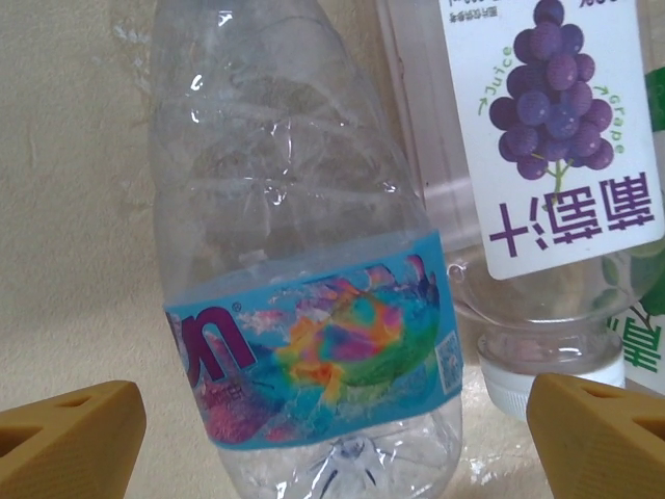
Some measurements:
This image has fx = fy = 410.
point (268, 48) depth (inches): 5
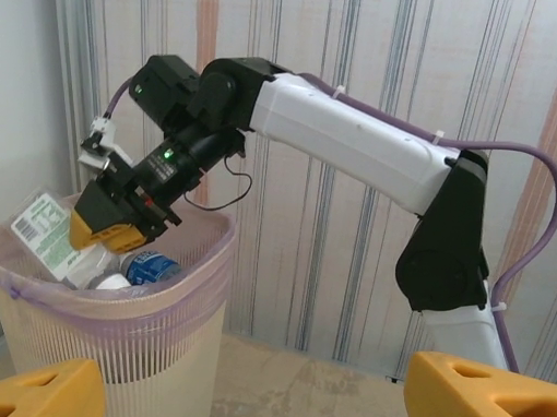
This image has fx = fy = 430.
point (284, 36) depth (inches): 26
